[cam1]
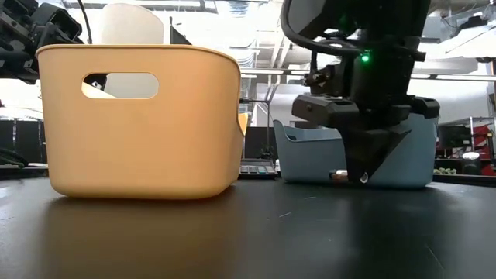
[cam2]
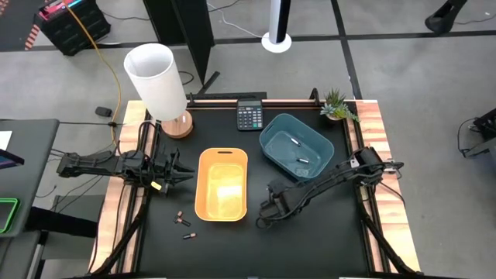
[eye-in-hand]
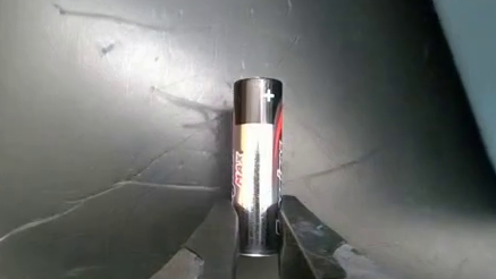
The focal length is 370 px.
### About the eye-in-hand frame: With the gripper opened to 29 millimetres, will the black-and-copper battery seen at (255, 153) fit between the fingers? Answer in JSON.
{"result": true}

